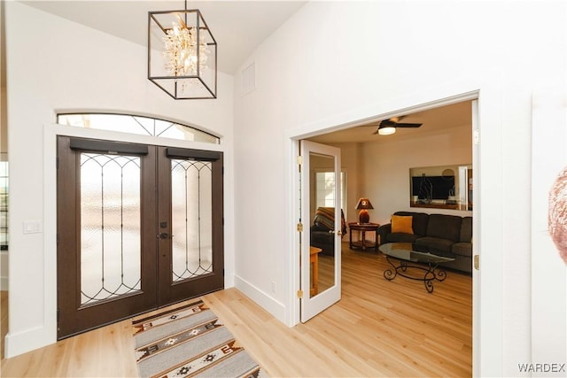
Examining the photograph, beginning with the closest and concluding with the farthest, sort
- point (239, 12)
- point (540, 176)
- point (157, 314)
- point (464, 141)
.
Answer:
1. point (540, 176)
2. point (239, 12)
3. point (157, 314)
4. point (464, 141)

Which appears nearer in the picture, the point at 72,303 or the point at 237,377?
the point at 237,377

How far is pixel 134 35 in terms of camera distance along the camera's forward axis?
2729 mm

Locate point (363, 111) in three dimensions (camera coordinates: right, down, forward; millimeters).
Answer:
(662, -637, 1861)

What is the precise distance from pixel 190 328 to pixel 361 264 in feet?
11.6

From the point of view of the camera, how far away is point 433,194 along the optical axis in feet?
17.2

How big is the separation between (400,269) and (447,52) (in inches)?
159

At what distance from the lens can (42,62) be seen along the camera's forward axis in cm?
232

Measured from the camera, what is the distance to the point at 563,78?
1.09 metres

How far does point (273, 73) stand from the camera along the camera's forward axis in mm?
2840

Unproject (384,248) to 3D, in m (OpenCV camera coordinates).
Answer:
(1.92, 1.14, 4.31)

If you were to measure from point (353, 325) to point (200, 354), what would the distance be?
1667 millimetres

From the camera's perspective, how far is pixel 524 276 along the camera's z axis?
3.96 feet

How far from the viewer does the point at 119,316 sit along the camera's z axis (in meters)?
2.72

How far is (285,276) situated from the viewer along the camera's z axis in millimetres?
2652

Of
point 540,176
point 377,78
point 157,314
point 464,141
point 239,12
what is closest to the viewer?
point 540,176

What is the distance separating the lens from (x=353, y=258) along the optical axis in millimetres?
5277

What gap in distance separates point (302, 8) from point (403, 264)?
4.58m

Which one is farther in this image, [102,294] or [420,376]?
[102,294]

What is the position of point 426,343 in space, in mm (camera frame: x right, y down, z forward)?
(1459, 1572, 2299)

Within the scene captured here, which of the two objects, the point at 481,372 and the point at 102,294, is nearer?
the point at 481,372

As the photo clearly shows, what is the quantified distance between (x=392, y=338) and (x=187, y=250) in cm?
278

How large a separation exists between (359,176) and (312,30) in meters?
4.93
